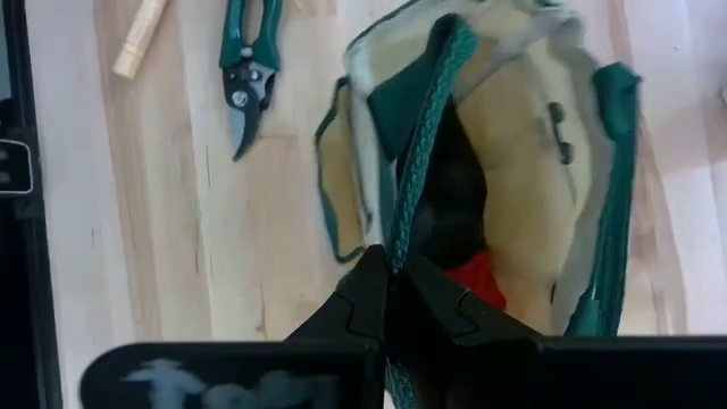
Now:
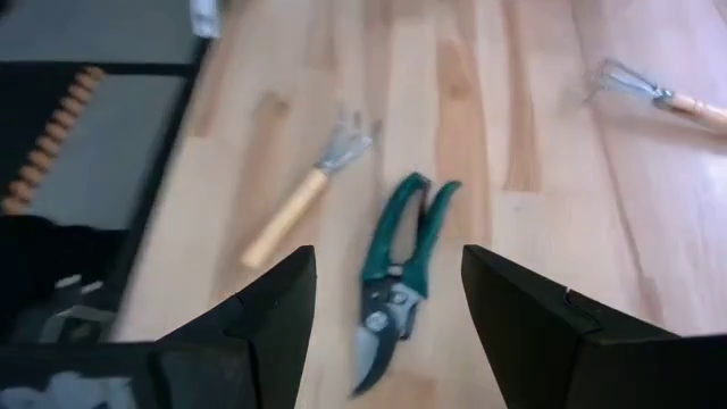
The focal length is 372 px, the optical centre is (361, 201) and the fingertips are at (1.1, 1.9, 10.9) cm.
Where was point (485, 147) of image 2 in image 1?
out of view
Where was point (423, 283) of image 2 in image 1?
[273, 58]
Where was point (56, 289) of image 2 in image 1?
out of view
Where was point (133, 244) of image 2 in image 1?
[22, 81]
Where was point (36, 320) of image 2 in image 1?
out of view
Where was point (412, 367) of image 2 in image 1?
[276, 128]
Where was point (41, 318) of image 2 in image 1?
out of view
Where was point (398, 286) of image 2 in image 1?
[251, 66]
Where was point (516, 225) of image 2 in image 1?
out of view
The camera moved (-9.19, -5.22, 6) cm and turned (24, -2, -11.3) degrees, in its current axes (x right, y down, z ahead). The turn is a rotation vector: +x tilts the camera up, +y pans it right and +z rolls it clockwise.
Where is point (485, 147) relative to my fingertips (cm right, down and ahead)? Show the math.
Match in image 1: out of view, so can't triangulate
Depth by eye ≈ 31.4 cm
Right of the camera = (x − centre x) × depth ÷ focal length = (485 − 361) × 31.4 ÷ 372 = 10.5 cm
Down from the camera = (y − centre y) × depth ÷ focal length = (147 − 201) × 31.4 ÷ 372 = -4.6 cm
From the fingertips = (right, down, depth) − fingertips = (10.5, -4.6, 31.4) − (1.1, 1.9, 10.9) = (9.4, -6.5, 20.5) cm
Between the fingers? no
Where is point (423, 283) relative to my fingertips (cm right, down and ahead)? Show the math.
Match in image 1: (273, 58)
Lens distortion: small
Without the rotation = (273, 58) rotated by (-24, 2, 11.3) degrees = (305, 208)
Shift in x = 305 − 423 = -118 px
Pixels from centre = 305 − 361 = -56 px
Depth = (focal length × move right − pixels from centre × move ahead) ÷ shift = (372 × (-9.19) − (-56) × 6) ÷ (-118) = (-3418.68 − (-336)) ÷ (-118) = -3082.68 ÷ (-118) = 26.1 cm
Right of the camera = (x − centre x) × depth ÷ focal length = (423 − 361) × 26.1 ÷ 372 = 4.4 cm
Down from the camera = (y − centre y) × depth ÷ focal length = (283 − 201) × 26.1 ÷ 372 = 5.8 cm
From the fingertips = (right, down, depth) − fingertips = (4.4, 5.8, 26.1) − (1.1, 1.9, 10.9) = (3.3, 3.9, 15.2) cm
Between the fingers? no
